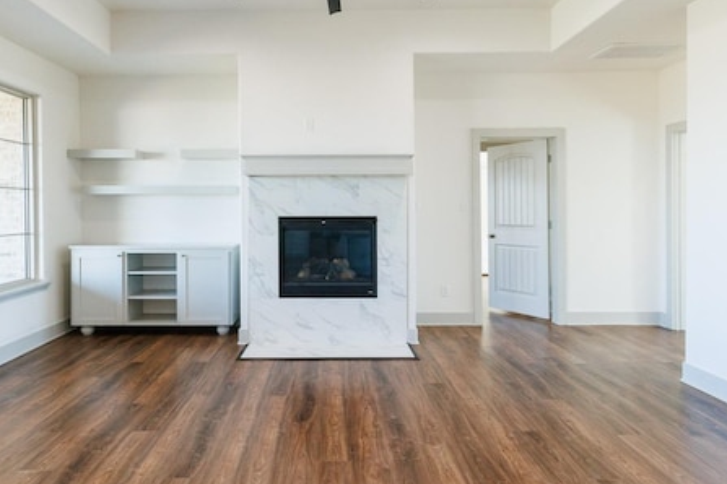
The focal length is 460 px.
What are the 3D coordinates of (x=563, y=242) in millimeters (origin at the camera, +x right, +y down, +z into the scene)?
(2043, -9, 5006)

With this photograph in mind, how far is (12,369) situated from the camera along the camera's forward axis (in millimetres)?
3406

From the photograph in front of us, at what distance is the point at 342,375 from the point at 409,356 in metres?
0.68

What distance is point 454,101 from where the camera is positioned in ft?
16.0

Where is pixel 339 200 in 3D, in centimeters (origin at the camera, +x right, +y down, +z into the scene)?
(-24, -38, 417)

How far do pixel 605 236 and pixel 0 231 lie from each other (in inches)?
227

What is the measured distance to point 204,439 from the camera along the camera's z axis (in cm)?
248

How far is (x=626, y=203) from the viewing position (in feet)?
16.5

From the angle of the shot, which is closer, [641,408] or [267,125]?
[641,408]

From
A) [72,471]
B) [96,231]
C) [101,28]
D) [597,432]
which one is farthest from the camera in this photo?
[96,231]

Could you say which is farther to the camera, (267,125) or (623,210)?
(623,210)

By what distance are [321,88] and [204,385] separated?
8.59 feet

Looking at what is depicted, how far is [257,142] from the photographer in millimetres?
4011

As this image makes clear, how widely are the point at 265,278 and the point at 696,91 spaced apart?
3527 millimetres

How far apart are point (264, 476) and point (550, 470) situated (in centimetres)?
133

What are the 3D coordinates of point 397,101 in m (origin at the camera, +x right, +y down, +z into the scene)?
(0.29, -1.26, 4.11)

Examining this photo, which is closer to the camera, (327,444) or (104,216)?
(327,444)

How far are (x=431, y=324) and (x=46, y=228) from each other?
12.7 feet

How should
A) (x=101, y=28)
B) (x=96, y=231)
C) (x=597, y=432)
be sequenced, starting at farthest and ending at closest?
(x=96, y=231) → (x=101, y=28) → (x=597, y=432)

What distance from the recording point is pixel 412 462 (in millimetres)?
2334

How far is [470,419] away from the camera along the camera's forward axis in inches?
111

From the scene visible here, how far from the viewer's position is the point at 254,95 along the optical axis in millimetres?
3992

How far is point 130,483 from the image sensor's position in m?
2.06
